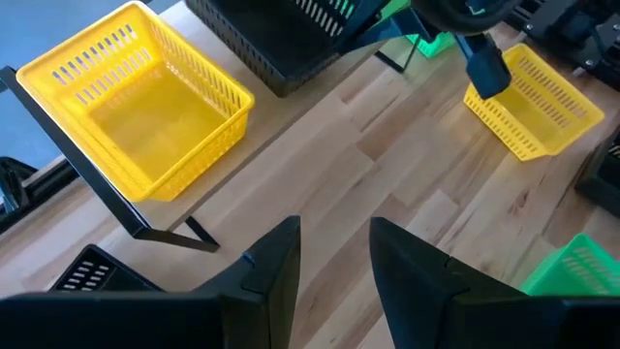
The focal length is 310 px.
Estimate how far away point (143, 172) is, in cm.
27.7
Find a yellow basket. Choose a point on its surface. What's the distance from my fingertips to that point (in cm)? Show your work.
Where the fingertips would meet: at (341, 232), depth ≈ 11.0 cm
Yellow basket: at (145, 107), depth ≈ 30.1 cm
Forward = object depth - fingertip depth = 30.1 - 11.0 = 19.1 cm
Right of the fingertips ≈ -17.1 cm
Down from the fingertips ≈ -8.7 cm
Total distance = sqrt(forward^2 + right^2 + down^2) = sqrt(19.1^2 + (-17.1)^2 + (-8.7)^2) = 27.1 cm
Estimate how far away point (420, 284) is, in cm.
6.9
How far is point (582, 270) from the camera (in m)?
0.383
